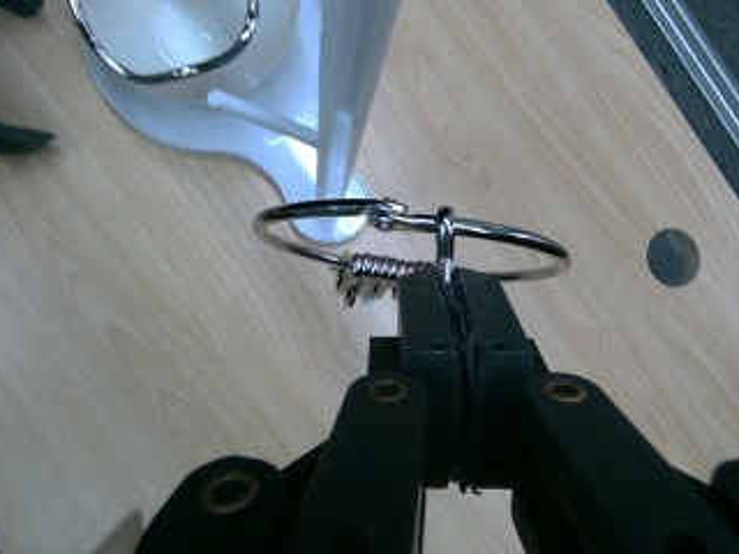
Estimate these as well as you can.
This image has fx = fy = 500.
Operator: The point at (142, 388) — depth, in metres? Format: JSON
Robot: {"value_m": 0.345}
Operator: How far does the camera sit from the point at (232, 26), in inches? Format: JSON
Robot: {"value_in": 14.1}
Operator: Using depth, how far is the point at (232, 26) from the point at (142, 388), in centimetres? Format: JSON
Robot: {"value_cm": 25.7}
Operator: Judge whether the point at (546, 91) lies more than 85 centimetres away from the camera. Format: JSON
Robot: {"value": false}
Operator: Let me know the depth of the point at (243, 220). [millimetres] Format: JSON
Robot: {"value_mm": 363}
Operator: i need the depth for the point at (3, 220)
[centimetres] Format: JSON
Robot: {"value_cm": 34.5}
